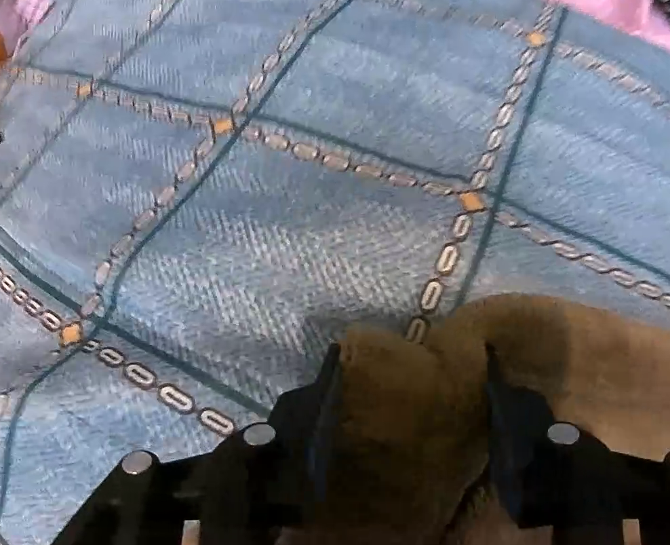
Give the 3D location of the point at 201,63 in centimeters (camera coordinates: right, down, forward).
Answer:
(-8.4, -12.1, 21.7)

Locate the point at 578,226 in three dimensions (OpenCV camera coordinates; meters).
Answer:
(0.110, -0.020, 0.165)

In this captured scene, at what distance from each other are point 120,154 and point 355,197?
0.131 m

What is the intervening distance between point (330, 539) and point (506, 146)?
18.1cm

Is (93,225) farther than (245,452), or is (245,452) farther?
(93,225)

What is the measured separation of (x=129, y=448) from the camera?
0.129 meters

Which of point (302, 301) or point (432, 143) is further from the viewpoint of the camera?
point (432, 143)

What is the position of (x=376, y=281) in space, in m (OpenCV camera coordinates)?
(0.016, 0.003, 0.159)

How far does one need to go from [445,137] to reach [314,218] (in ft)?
0.243

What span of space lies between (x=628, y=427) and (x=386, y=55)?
214 millimetres

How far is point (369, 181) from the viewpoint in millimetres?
177

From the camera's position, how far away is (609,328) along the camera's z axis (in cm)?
12.3

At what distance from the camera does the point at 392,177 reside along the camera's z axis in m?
0.177

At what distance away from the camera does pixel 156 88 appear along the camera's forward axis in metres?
0.215

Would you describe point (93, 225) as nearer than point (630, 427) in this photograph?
No

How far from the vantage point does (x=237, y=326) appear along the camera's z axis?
152 millimetres

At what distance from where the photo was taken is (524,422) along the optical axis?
81mm

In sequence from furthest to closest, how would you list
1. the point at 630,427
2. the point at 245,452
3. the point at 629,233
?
the point at 629,233
the point at 630,427
the point at 245,452

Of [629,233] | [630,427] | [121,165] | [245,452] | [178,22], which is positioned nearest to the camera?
[245,452]

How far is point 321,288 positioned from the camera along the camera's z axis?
0.518 ft

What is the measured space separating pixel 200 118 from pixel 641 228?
233 millimetres

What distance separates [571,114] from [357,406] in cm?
18.6

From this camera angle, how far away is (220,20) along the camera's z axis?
22.8cm
